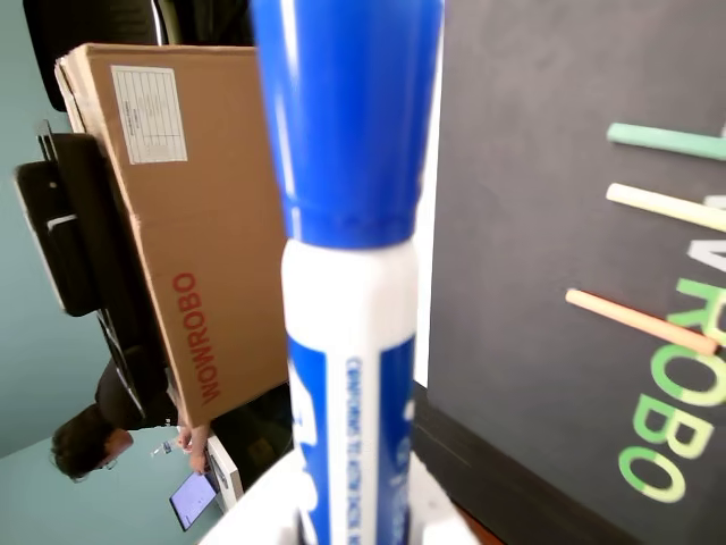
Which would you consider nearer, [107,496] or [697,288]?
[697,288]

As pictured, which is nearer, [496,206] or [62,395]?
[496,206]

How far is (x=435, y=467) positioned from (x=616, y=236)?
1.084ft

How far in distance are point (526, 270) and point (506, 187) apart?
6.3cm

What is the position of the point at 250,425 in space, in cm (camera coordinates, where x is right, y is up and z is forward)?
(-59.4, -78.7, 212.2)

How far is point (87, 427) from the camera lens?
1.427 metres

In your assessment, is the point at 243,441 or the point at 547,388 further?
the point at 243,441

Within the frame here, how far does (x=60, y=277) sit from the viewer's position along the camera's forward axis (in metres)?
0.366

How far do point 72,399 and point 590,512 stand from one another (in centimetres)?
282.1

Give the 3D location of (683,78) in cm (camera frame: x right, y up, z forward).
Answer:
(16.0, 9.9, 19.3)

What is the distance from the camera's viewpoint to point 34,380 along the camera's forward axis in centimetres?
217.4

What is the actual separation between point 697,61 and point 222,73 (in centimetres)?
35.5

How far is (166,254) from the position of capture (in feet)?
1.293

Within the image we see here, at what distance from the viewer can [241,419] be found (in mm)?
2104

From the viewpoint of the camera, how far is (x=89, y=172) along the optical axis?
363mm

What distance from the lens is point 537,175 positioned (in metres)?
0.266

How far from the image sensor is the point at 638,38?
20.2cm
